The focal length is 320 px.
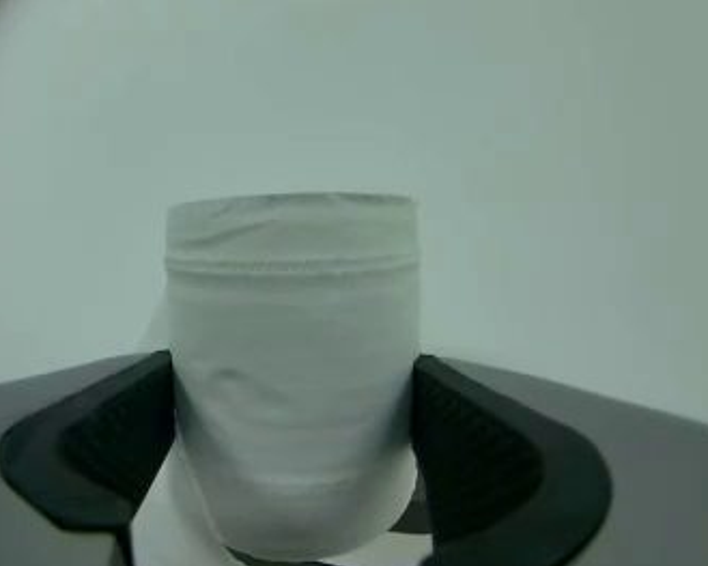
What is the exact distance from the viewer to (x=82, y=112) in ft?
0.984

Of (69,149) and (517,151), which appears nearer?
(517,151)

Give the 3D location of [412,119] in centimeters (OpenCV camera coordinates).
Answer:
(4.4, -11.1, 20.9)

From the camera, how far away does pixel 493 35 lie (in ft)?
0.614

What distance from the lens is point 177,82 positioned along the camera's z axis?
0.256 metres

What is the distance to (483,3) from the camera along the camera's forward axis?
0.607 feet

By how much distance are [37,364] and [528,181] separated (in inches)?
23.85

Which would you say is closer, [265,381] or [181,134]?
[265,381]

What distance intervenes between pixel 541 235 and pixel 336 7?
0.785 ft

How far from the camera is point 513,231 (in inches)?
7.92

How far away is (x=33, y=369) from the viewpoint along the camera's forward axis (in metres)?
0.347

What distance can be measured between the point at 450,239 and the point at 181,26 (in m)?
0.357

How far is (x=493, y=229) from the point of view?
0.669ft

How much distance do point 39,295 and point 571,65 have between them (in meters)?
0.633

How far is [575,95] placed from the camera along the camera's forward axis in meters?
0.180

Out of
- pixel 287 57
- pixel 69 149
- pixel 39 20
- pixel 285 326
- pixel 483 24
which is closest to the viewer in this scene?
pixel 285 326

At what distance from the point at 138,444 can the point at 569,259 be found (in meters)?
0.229

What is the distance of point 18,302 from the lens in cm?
35.5

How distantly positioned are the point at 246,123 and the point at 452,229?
0.185 meters

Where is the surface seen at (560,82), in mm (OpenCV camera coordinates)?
(147, -125, 181)

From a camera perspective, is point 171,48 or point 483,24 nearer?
point 483,24

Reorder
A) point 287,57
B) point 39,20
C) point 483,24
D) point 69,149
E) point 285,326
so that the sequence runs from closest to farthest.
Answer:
point 285,326
point 483,24
point 287,57
point 69,149
point 39,20

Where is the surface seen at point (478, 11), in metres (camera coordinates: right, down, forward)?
(0.104, -0.193, 0.187)
